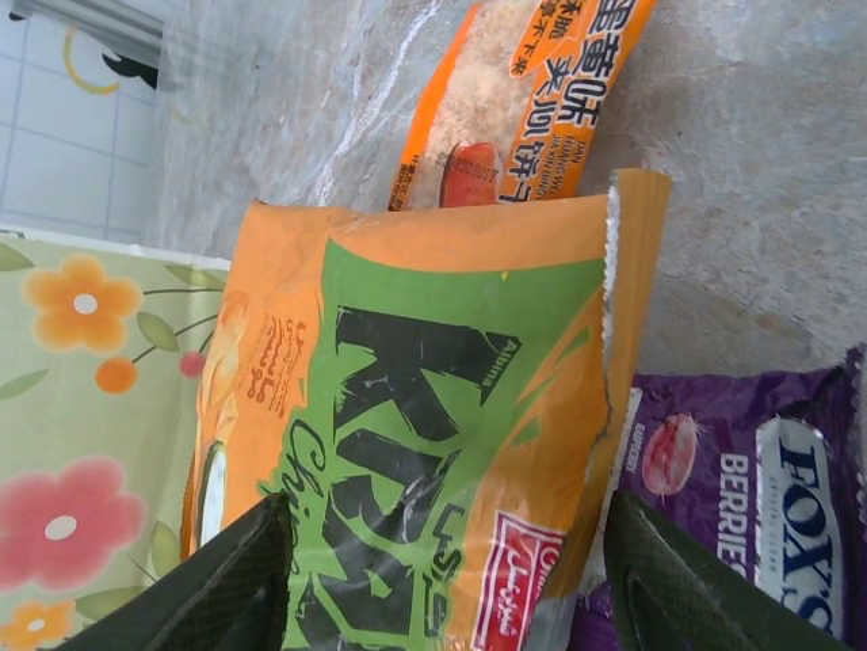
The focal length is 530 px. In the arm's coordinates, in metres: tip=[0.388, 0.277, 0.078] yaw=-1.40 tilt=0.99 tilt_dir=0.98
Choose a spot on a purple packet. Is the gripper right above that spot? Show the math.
Purple packet: at (748, 461)
Where the gripper would land: (493, 512)
Offset right in the picture ≈ 0.033 m
Offset up in the picture ≈ 0.010 m
Picture right, in the arm's axes = (cos(yaw), sin(yaw)) = (cos(-1.40), sin(-1.40)) = (0.170, -0.985)
Picture up, in the arm's axes = (-sin(yaw), cos(yaw)) = (0.985, 0.170)
Move = offset right * picture right + offset up * picture up = 0.033 * (0.170, -0.985) + 0.010 * (0.985, 0.170) = (0.015, -0.031) m
Target = tip + move = (0.388, 0.277) + (0.015, -0.031) = (0.403, 0.246) m
Length of the move = sqrt(0.015^2 + (-0.031)^2) = 0.034 m
Lined up (within 0.02 m)? 0.034 >= 0.02, so no
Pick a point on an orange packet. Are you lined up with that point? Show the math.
Orange packet: at (510, 105)
Where the gripper would land: (493, 512)
Offset right in the picture ≈ -0.022 m (as if seen from straight overhead; perspective puts the point's pixel right of the landing spot)
Offset up in the picture ≈ 0.109 m
Picture right, in the arm's axes = (cos(yaw), sin(yaw)) = (cos(-1.40), sin(-1.40)) = (0.170, -0.985)
Picture up, in the arm's axes = (-sin(yaw), cos(yaw)) = (0.985, 0.170)
Move = offset right * picture right + offset up * picture up = -0.022 * (0.170, -0.985) + 0.109 * (0.985, 0.170) = (0.104, 0.040) m
Target = tip + move = (0.388, 0.277) + (0.104, 0.040) = (0.492, 0.317) m
Length of the move = sqrt(0.104^2 + 0.040^2) = 0.111 m
Lined up (within 0.02 m)? 0.111 >= 0.02, so no
